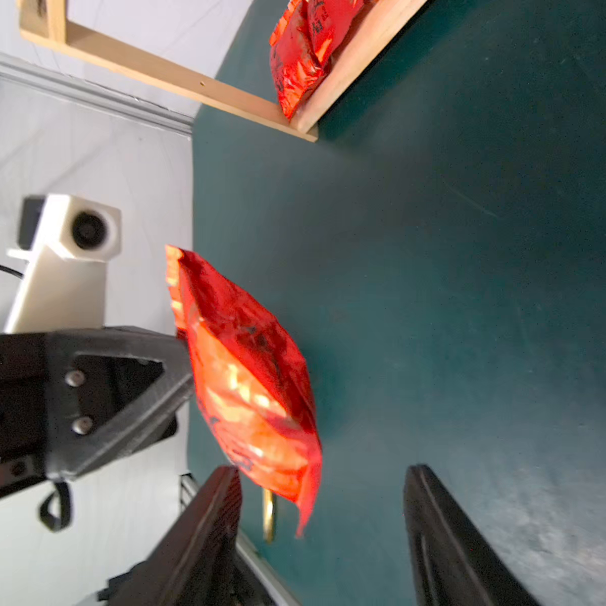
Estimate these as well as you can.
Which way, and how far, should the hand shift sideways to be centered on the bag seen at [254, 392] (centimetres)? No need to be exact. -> Best guess: 2 centimetres left.
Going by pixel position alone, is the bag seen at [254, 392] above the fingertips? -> Yes.
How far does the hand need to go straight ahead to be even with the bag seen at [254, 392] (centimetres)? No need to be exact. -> About 3 centimetres, forward only.
